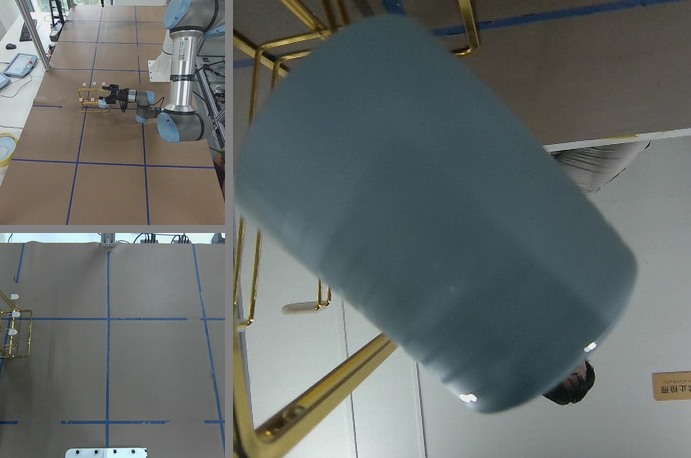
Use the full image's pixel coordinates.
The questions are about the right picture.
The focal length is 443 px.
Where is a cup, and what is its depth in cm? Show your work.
Position in the image: (425, 218)
Edges: (283, 80), (595, 342)
Size in the image = √((595 - 283)² + (342 - 80)²) = 407 px
Real size ≈ 11.1 cm
Depth = focal length · real size / size in the image = 443 · 11.1 / 407 = 12.1 cm
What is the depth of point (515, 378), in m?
0.125
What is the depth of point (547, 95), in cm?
40.4
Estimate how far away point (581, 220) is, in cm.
13.3
